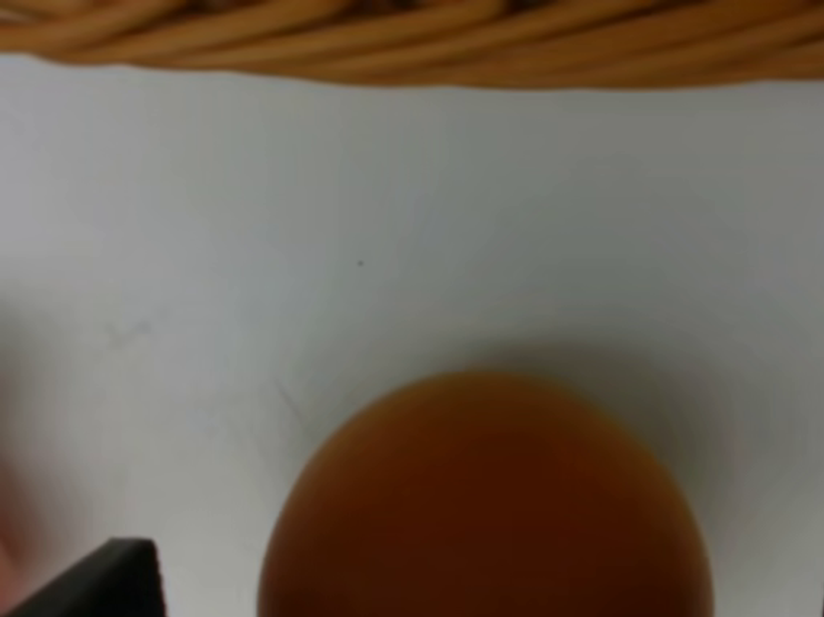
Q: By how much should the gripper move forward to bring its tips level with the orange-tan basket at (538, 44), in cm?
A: approximately 5.7 centimetres
